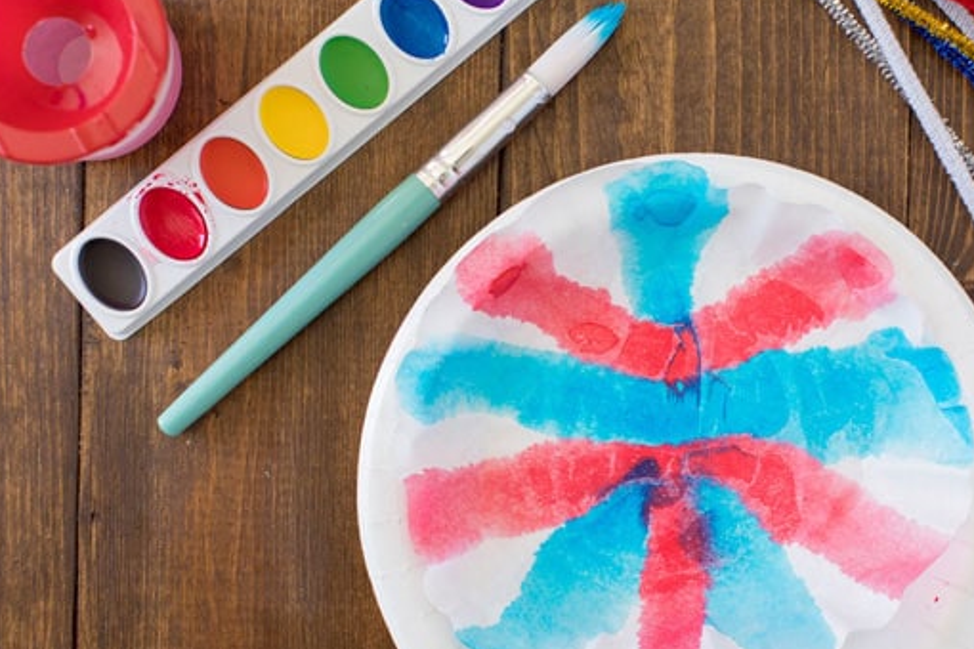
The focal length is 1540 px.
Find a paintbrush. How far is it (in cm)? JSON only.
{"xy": [394, 218], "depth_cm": 51.4}
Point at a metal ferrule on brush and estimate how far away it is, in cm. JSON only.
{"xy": [484, 134], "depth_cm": 51.5}
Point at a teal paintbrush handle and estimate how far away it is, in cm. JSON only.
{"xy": [306, 298], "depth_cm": 51.6}
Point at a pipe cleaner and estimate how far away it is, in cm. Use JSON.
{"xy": [969, 157], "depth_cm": 53.0}
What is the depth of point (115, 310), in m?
0.52
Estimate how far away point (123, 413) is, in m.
0.53
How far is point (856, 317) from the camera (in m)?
0.49
